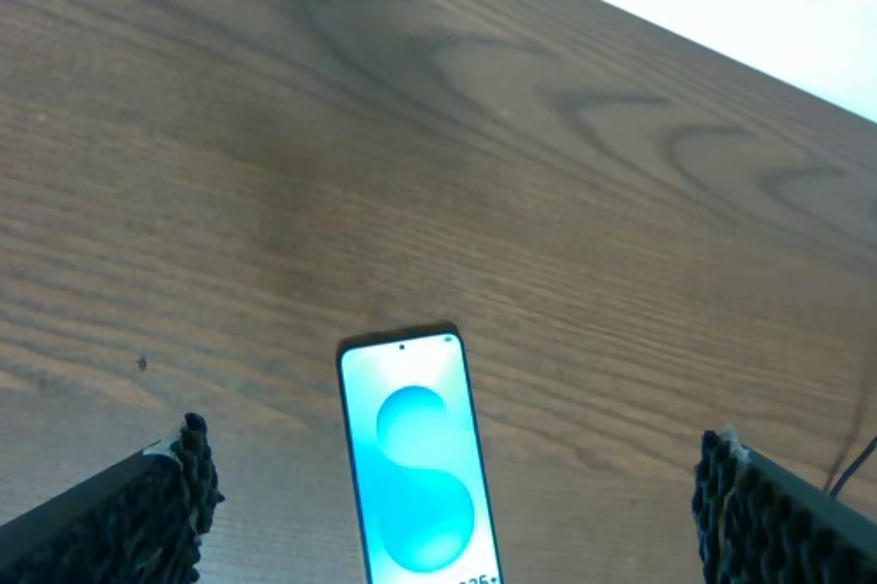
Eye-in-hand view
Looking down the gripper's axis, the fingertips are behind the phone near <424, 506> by 153 millimeters.
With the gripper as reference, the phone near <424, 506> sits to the left.
